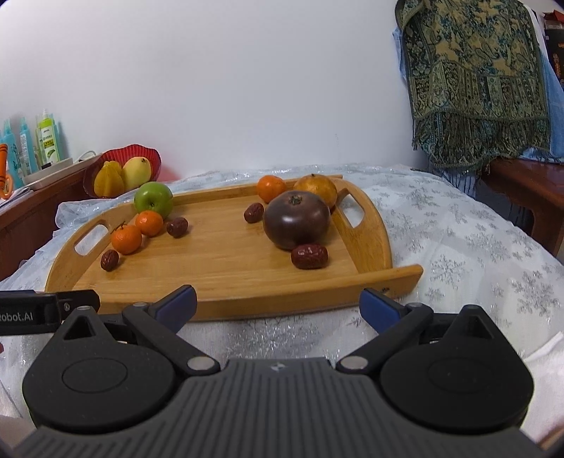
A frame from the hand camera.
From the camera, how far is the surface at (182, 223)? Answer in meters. 0.301 m
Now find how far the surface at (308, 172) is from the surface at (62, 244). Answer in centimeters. 51.1 cm
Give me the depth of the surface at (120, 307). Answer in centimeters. 17.7 cm
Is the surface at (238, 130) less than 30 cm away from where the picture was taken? no
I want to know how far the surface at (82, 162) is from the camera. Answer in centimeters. 55.0 cm
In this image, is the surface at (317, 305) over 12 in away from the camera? no
